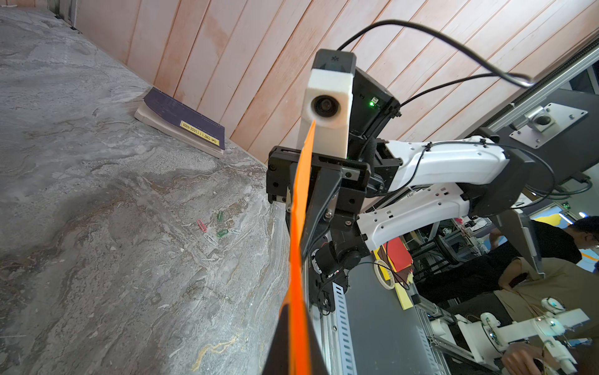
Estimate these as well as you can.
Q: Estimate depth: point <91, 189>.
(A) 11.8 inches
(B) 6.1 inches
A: A
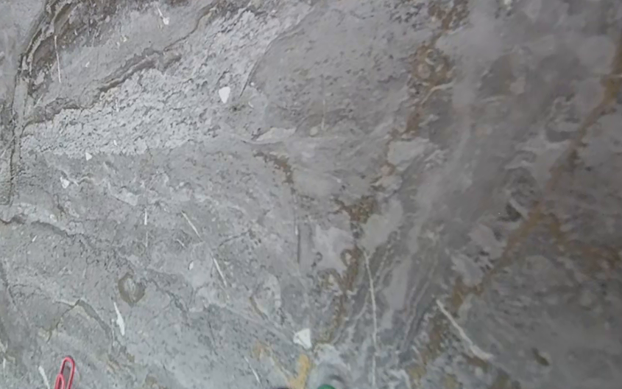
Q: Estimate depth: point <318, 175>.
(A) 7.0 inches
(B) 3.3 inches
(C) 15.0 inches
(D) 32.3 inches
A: A
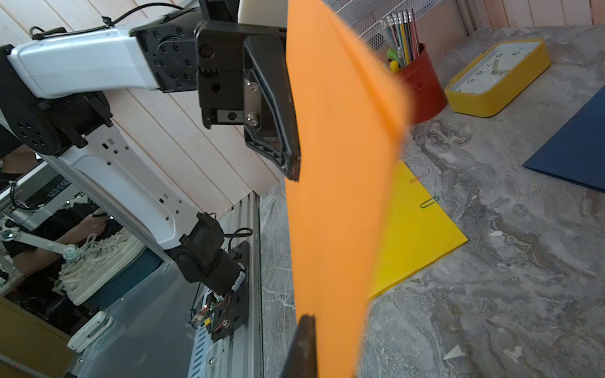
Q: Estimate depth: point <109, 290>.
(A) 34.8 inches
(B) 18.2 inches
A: A
